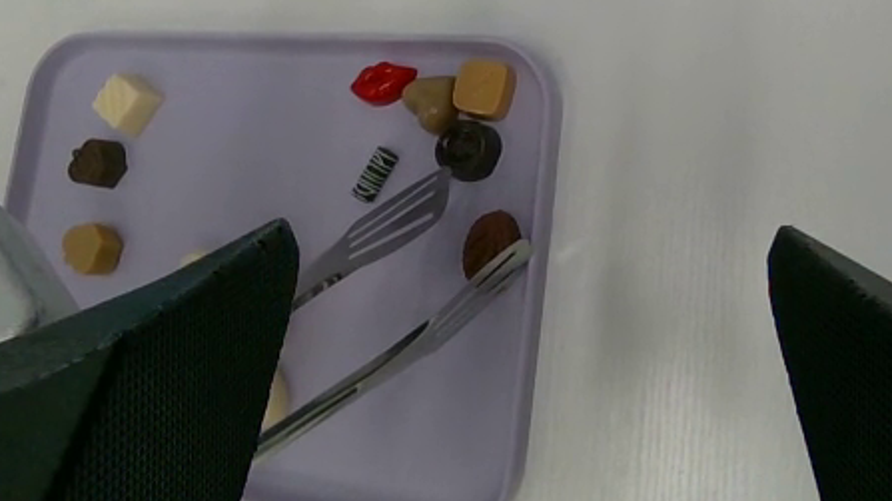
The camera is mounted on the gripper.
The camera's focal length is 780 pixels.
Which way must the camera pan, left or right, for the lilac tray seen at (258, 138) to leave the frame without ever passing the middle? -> right
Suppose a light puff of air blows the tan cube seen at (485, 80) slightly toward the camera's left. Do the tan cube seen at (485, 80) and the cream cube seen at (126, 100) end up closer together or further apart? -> closer together
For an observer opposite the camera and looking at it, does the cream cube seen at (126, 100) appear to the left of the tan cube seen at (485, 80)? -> no
